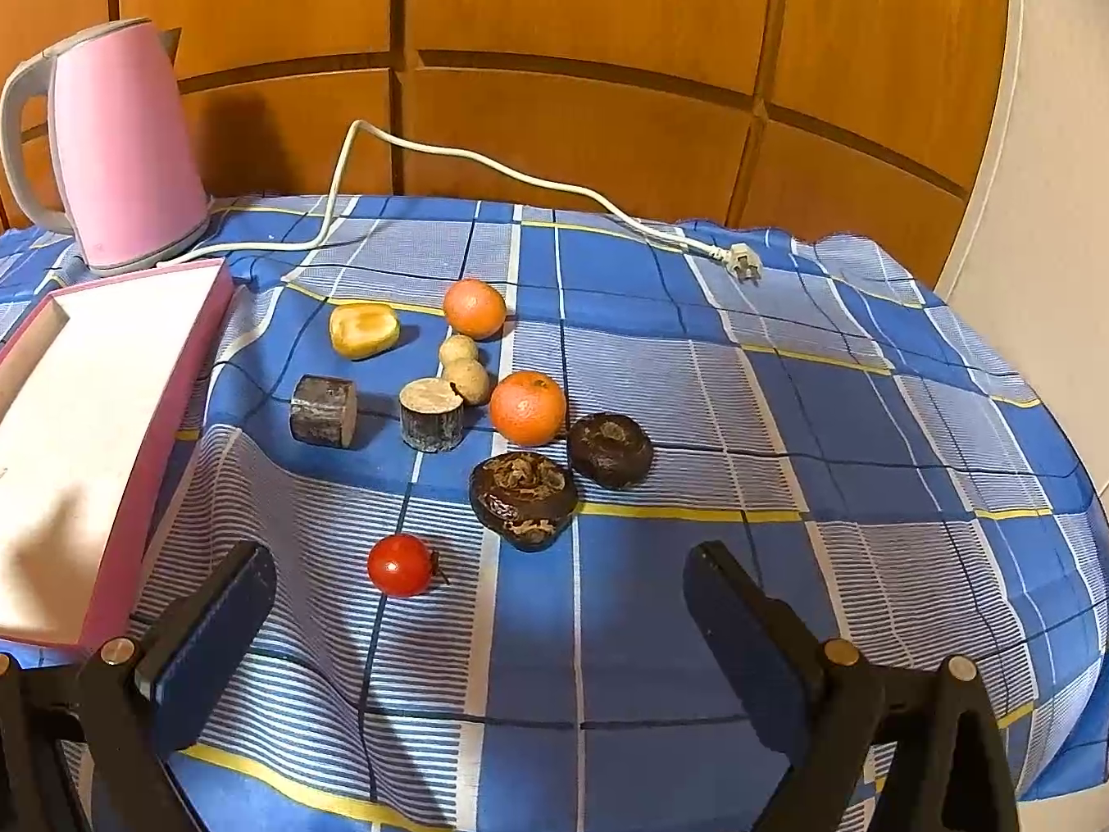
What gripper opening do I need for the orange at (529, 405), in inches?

1.5 inches

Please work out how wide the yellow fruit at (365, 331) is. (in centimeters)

4.4 centimeters

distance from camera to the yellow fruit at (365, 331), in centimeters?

29.7 centimeters

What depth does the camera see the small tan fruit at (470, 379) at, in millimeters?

274 millimeters

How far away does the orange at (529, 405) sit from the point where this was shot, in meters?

0.246 meters

